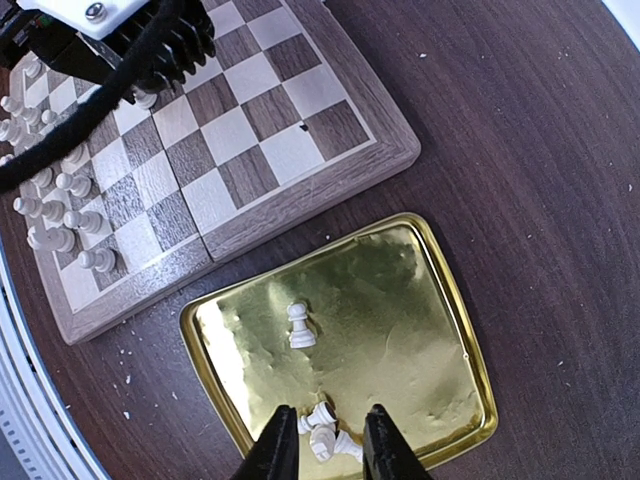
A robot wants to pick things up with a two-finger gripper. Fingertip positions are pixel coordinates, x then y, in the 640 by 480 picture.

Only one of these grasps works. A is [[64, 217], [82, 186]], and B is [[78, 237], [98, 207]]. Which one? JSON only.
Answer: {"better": "B", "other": "misses"}

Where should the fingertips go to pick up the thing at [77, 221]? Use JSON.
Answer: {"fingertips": [[74, 233], [103, 210]]}

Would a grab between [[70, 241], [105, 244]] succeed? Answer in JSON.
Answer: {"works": false, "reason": "blocked"}

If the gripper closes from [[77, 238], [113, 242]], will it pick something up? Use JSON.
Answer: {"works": false, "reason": "slips"}

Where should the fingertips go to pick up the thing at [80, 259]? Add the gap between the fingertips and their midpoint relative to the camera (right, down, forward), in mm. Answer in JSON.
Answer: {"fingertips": [[77, 265], [132, 251]], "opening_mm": 51, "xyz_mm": [-146, 14, 190]}

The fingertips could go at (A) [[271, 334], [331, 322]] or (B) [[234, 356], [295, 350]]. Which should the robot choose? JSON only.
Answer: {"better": "A", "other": "finger_hits_object"}

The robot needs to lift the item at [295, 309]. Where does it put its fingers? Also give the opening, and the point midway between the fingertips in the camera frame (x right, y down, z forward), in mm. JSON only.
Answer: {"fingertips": [[273, 326], [328, 319]], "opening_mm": 36, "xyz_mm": [-16, 55, 214]}

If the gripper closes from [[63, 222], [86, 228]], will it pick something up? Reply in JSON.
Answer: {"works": false, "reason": "misses"}

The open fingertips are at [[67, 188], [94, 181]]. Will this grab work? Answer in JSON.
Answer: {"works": true}

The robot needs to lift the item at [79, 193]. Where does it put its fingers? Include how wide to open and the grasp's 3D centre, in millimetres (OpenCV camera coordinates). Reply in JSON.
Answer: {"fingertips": [[78, 203], [81, 167]], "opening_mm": 26, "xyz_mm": [-172, -36, 194]}

